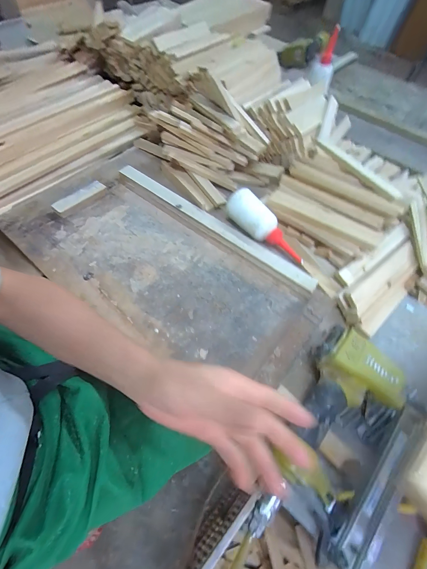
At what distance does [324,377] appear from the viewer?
13.30 inches

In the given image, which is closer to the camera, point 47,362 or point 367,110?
point 47,362

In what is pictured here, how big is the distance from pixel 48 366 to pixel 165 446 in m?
0.226

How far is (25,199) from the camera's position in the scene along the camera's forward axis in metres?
0.524

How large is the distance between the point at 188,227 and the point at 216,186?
13.2 centimetres

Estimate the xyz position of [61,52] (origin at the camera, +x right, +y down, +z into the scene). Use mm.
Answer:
(-424, -647, 716)

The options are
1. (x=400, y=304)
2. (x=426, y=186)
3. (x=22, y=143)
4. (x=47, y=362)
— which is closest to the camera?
(x=47, y=362)

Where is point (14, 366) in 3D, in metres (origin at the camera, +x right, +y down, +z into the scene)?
(-0.295, 0.121, 0.381)

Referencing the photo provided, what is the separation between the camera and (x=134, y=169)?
1.860 feet

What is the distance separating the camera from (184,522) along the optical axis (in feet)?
2.573

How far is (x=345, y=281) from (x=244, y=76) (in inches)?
19.33

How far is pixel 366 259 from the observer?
17.83 inches

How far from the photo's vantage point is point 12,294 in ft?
0.934

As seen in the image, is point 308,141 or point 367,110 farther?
point 367,110

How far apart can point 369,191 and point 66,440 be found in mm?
622

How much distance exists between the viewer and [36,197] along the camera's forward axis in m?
0.526

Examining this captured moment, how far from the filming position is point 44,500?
1.040ft

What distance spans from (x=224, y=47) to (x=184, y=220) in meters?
0.496

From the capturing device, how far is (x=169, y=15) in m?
0.858

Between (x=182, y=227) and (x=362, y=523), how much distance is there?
0.485 meters

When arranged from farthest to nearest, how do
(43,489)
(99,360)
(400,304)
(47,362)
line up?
1. (400,304)
2. (47,362)
3. (43,489)
4. (99,360)

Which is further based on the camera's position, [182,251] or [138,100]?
[138,100]

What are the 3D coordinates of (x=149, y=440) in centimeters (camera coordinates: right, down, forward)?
(-10.3, 25.1, 41.5)
